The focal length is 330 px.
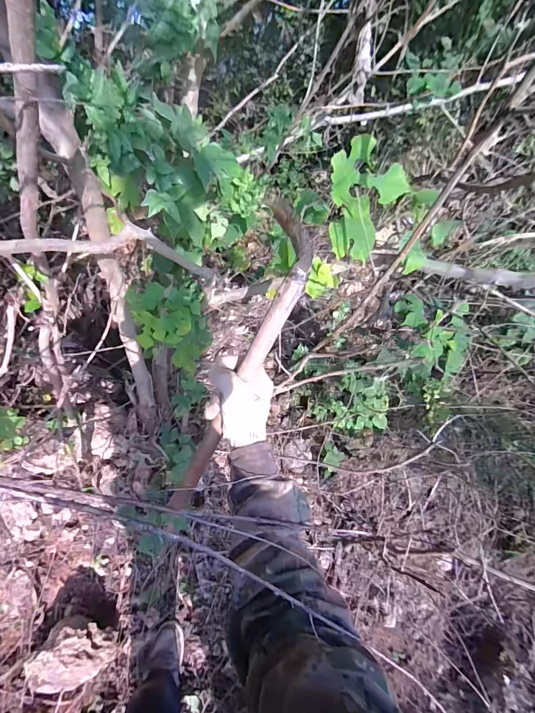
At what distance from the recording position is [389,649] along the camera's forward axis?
1.11 m

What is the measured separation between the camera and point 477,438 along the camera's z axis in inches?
40.60

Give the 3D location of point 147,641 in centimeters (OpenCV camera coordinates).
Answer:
(-37.2, 88.1, 98.0)

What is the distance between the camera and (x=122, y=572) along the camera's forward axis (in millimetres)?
1048

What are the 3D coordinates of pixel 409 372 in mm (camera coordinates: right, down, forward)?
(482, 59, 1178)

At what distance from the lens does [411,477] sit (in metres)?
1.38

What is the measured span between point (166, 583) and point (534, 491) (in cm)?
107.1

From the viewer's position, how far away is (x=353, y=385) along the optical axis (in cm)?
128.1

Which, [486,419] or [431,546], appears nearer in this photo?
[486,419]

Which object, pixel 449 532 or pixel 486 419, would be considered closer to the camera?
pixel 486 419

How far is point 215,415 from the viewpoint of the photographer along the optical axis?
48.3cm

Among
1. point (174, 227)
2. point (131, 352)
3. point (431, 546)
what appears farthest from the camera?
point (431, 546)

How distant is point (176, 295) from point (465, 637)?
4.611 ft

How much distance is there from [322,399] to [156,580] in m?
0.93

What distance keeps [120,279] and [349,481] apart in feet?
3.90

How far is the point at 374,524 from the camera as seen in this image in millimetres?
1303

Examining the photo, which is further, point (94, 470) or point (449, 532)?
point (449, 532)

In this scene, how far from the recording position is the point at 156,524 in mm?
1118

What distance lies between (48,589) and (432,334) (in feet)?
4.79

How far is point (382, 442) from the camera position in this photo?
1.33 m

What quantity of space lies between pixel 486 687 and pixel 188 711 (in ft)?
2.90

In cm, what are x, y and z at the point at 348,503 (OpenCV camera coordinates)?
(31.8, 60.2, 135.8)

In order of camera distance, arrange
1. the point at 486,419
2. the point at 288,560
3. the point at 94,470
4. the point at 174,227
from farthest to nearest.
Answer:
the point at 94,470, the point at 486,419, the point at 174,227, the point at 288,560
